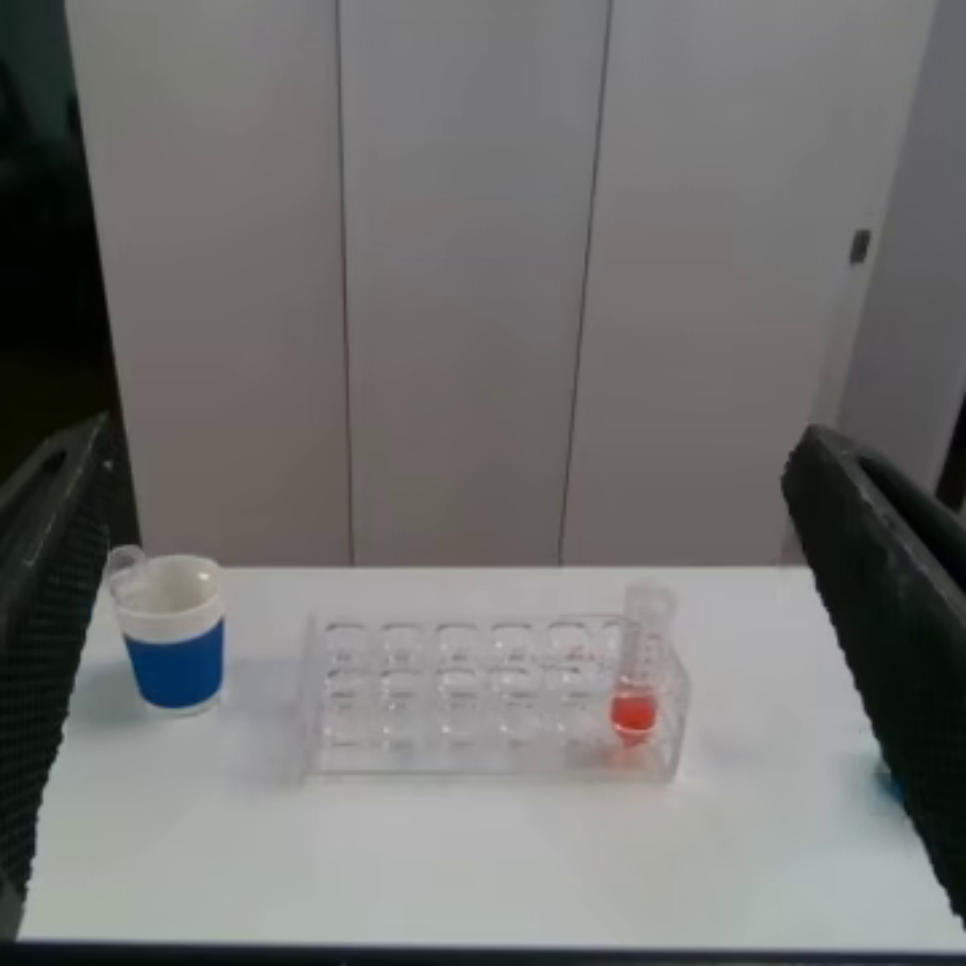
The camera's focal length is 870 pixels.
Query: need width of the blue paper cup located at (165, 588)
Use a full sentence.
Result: The estimated width of the blue paper cup located at (165, 588) is 6.6 centimeters.
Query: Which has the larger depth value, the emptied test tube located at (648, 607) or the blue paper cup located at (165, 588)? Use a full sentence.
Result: Out of the emptied test tube located at (648, 607) and the blue paper cup located at (165, 588), the one further from the camera is the blue paper cup.
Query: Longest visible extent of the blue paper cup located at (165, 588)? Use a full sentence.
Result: Taking its longest dimension, the blue paper cup located at (165, 588) measures about 10.5 centimeters.
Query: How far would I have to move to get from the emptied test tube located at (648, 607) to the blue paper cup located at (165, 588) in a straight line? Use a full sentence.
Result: The actual distance between the emptied test tube located at (648, 607) and the blue paper cup located at (165, 588) is close to 32.4 centimeters.
